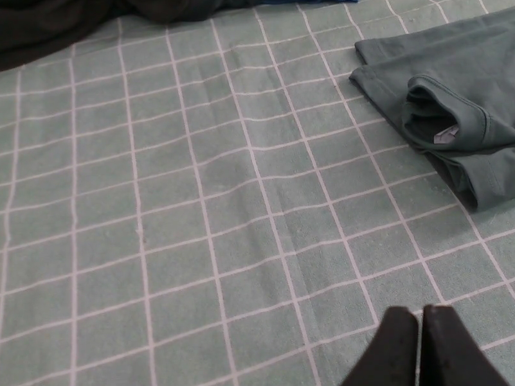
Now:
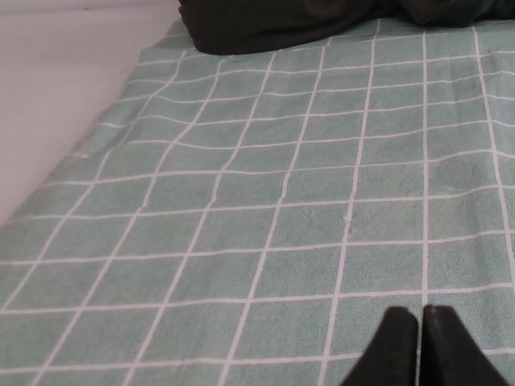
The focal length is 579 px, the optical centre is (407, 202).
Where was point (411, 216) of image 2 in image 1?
[193, 217]
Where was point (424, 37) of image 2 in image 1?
[167, 38]
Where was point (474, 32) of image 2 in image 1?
[213, 27]
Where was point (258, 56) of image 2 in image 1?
[1, 76]
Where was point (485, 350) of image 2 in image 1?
[267, 308]
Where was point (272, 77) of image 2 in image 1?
[25, 99]
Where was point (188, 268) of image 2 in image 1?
[8, 305]
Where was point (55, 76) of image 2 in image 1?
out of view
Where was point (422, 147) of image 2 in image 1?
[189, 152]
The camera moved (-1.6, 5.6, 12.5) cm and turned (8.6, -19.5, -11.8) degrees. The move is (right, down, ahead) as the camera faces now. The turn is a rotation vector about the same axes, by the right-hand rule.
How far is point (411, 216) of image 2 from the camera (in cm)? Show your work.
Same point in image 1: (193, 217)
Lens distortion: small
With the camera's turn undone = (193, 217) rotated by (-8.6, 19.5, 11.8) degrees = (390, 279)
Shift in y = 279 - 216 = 63 px
Pixels from centre = 279 - 202 = 77 px
Depth = (focal length × move down - pixels from centre × move ahead) / shift = (579 × 5.6 - 77 × 12.5) / 63 = (3242.4 - 962.5) / 63 = 2279.9 / 63 = 36.2 cm
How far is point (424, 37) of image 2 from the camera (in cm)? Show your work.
Same point in image 1: (167, 38)
Lens distortion: small
With the camera's turn undone = (167, 38) rotated by (-8.6, 19.5, 11.8) degrees = (405, 115)
Shift in y = 115 - 37 = 78 px
Pixels from centre = 115 - 202 = -87 px
Depth = (focal length × move down - pixels from centre × move ahead) / shift = (579 × 5.6 - (-87) × 12.5) / 78 = (3242.4 - (-1087.5)) / 78 = 4329.9 / 78 = 55.5 cm
